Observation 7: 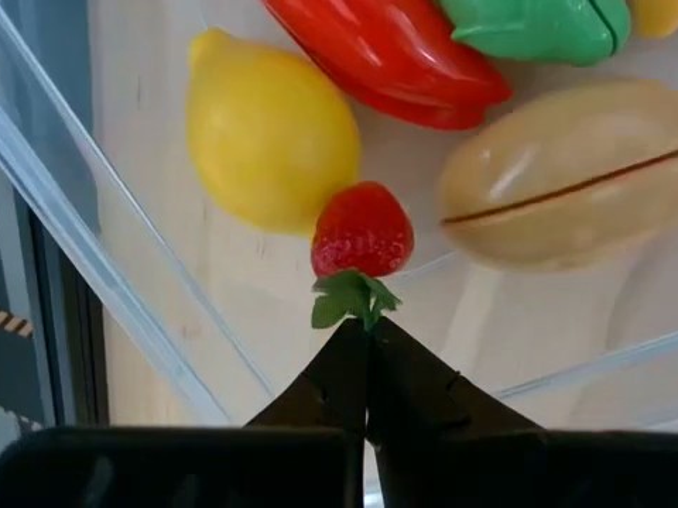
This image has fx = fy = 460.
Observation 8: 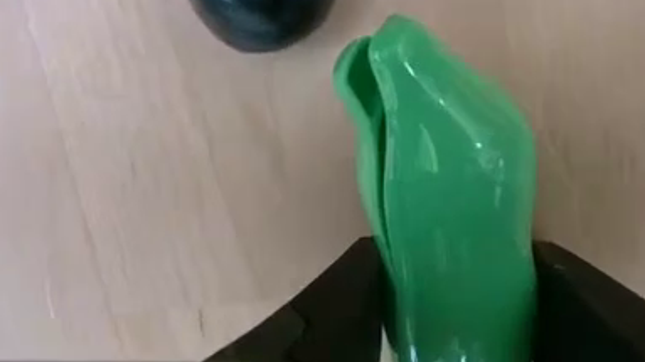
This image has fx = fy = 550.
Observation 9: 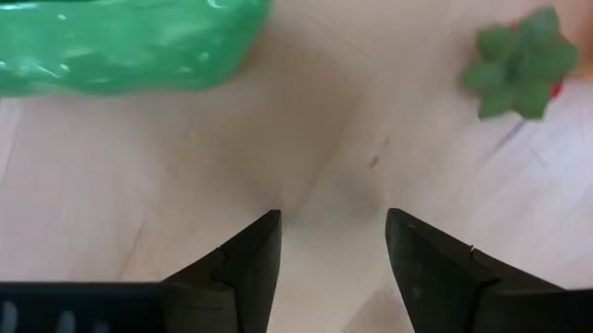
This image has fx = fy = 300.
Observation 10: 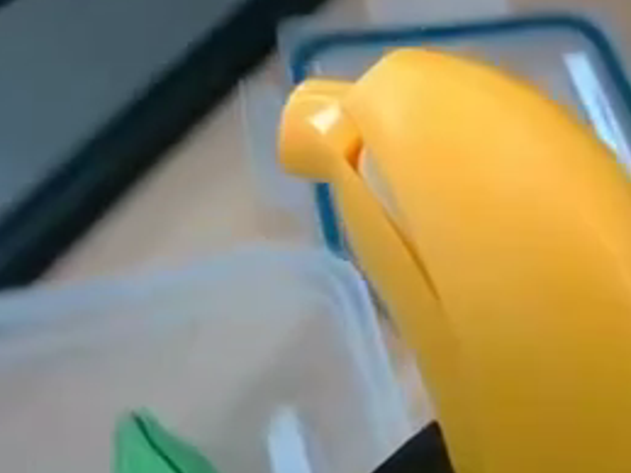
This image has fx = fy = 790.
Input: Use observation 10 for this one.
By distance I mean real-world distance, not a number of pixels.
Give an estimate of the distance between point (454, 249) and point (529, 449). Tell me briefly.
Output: Going straight from point (454, 249) to point (529, 449) covers 1.9 cm.
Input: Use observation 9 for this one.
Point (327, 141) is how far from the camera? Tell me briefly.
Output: Point (327, 141) appears at a camera distance of 10.0 cm.
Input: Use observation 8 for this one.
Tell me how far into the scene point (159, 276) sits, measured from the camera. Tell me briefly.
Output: Measured from the camera, point (159, 276) is 12.3 cm away.
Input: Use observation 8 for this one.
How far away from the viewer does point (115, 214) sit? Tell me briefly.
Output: The scene depth at point (115, 214) is 12.2 cm.
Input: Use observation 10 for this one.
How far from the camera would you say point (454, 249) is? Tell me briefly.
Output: From the lens, point (454, 249) is about 7.0 cm away.
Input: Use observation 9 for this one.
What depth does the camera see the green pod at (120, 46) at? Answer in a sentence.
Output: From the look of it, the green pod at (120, 46) is 6.7 cm from the camera.
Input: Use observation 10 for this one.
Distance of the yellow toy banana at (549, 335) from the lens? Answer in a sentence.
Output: Along the camera's viewing axis, the yellow toy banana at (549, 335) is 6.7 cm out.
